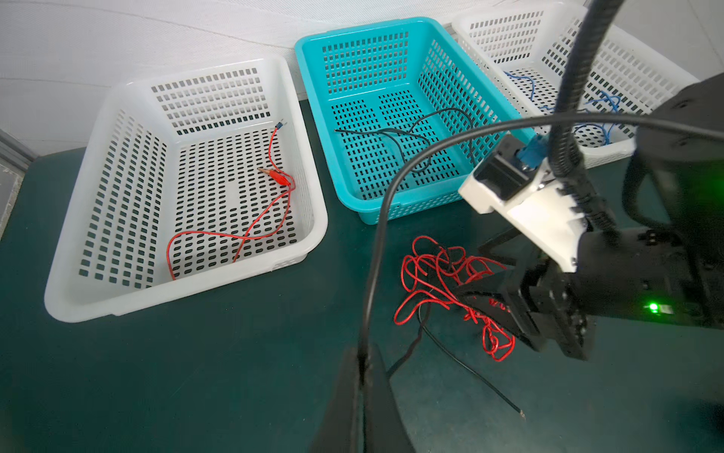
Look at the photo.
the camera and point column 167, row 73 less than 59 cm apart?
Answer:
Yes.
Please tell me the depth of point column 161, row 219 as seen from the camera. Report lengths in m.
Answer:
Roughly 0.372 m.
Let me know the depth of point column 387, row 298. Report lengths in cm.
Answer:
Roughly 32.9 cm.
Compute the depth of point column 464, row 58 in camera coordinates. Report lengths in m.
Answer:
Roughly 0.399 m.
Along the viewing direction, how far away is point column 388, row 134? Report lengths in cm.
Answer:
Roughly 46.6 cm.
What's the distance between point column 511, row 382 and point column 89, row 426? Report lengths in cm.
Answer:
Roughly 45.5 cm.
